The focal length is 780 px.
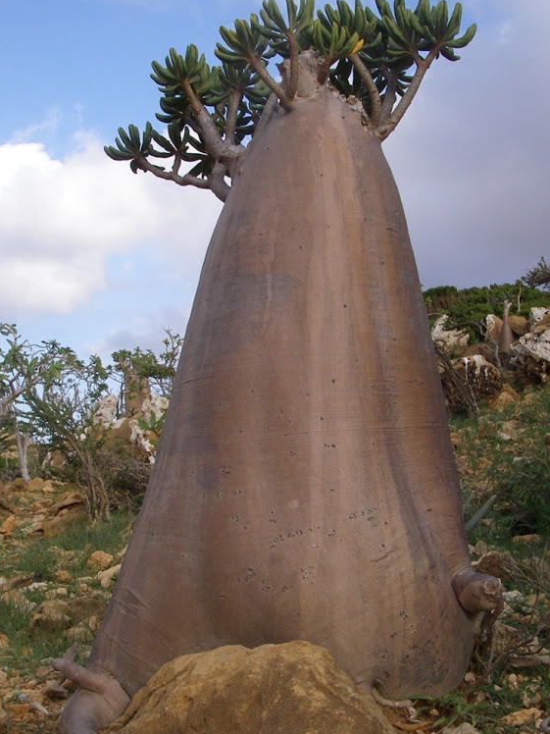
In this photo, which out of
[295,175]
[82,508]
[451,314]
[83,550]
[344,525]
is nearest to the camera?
[344,525]

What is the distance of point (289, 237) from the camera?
2299 millimetres

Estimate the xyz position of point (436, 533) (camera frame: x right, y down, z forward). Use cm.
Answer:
(45, 46, 217)

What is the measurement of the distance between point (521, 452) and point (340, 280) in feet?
11.4

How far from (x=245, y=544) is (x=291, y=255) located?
2.73ft

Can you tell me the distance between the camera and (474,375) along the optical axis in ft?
25.0

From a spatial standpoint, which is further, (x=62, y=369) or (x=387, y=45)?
(x=62, y=369)

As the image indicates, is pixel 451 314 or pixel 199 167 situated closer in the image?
pixel 199 167

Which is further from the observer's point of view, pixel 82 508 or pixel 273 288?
pixel 82 508

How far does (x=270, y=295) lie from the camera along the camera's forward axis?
2.23m

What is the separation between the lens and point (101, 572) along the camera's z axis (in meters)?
4.01

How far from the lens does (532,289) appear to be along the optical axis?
13806mm

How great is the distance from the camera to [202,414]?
2.18m

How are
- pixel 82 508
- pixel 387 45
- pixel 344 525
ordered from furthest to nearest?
1. pixel 82 508
2. pixel 387 45
3. pixel 344 525

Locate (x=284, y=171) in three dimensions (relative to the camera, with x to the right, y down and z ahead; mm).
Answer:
(31, -609, 2431)

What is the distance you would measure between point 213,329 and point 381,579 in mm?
849

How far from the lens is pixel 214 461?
2.10 metres

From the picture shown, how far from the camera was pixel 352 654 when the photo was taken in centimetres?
195

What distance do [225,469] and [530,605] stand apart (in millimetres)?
1429

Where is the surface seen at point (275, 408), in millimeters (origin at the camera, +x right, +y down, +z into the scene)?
(3, 111, 2085)

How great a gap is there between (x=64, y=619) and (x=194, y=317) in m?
1.55

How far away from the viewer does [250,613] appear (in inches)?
77.4

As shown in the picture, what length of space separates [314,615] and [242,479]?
39 centimetres
